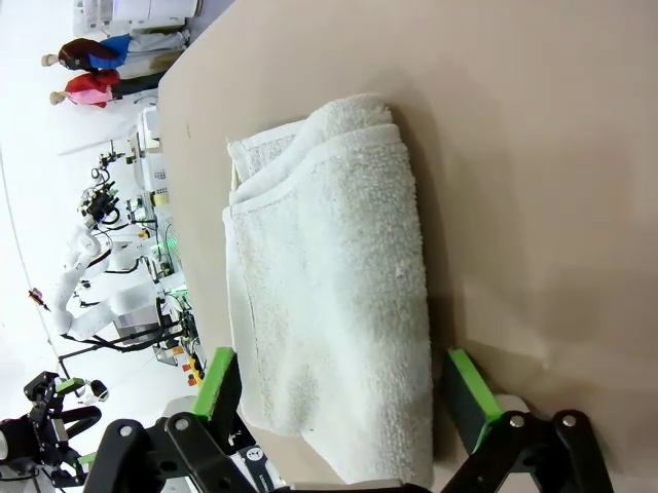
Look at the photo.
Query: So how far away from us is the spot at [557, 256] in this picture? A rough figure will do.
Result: About 10 cm.
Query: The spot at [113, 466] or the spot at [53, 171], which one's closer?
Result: The spot at [113, 466].
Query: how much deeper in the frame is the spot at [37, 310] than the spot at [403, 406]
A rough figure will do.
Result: About 386 cm.
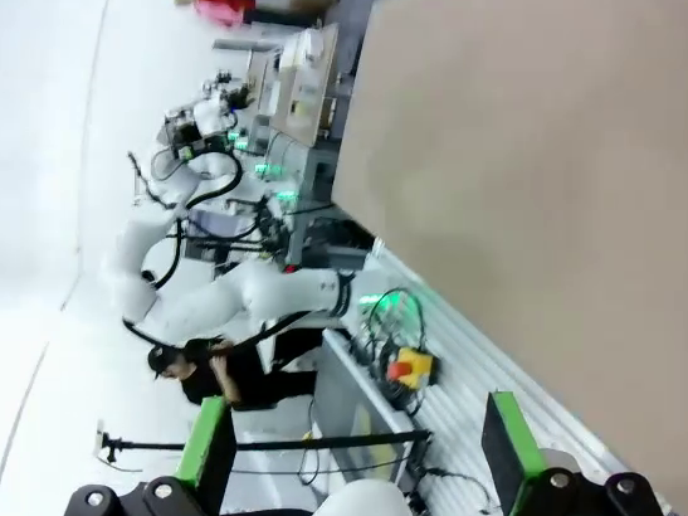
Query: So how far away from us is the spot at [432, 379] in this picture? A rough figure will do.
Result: About 100 cm.
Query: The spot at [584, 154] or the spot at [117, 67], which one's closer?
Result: The spot at [584, 154].
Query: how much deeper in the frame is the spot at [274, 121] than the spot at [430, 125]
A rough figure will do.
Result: About 180 cm.
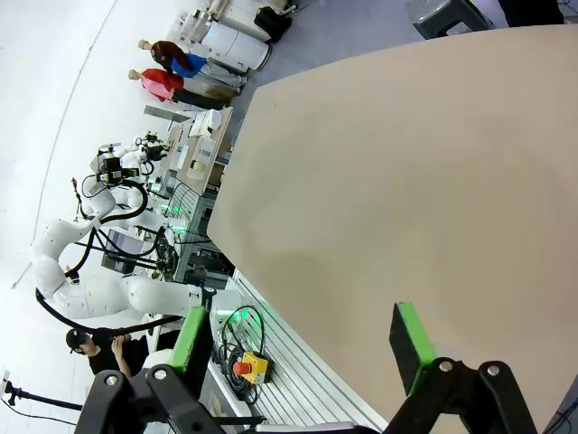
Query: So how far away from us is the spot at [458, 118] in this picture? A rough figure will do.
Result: About 42 cm.
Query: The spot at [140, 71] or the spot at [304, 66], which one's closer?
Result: The spot at [304, 66].
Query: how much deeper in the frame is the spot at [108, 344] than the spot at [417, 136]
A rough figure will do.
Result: About 182 cm.
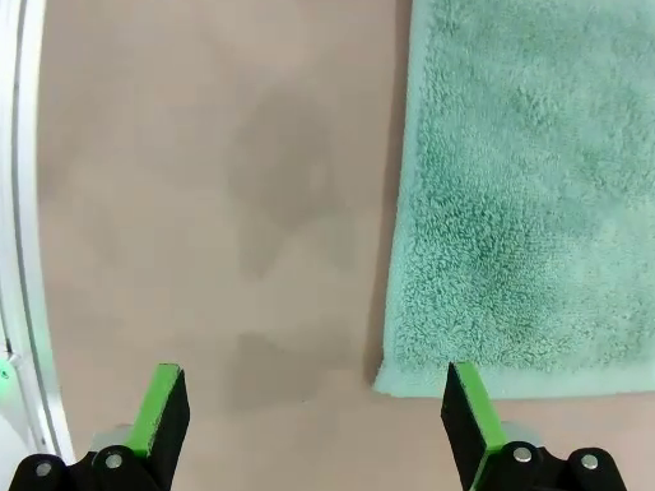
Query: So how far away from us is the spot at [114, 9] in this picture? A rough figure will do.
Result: About 15 cm.
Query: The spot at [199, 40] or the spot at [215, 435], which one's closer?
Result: The spot at [199, 40].
